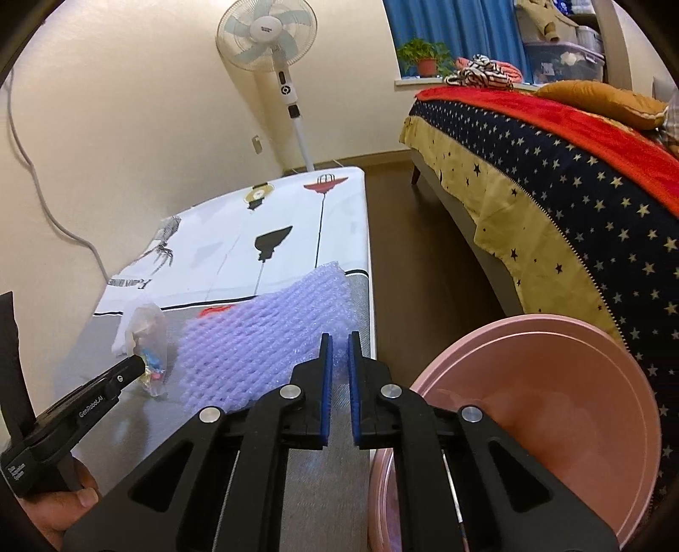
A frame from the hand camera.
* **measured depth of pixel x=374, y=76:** 107.3 cm
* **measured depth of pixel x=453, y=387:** 18.1 cm
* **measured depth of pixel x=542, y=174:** 22.2 cm
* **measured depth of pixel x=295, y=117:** 106.6 cm
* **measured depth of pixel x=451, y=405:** 18.8 cm
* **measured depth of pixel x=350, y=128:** 127.9 cm
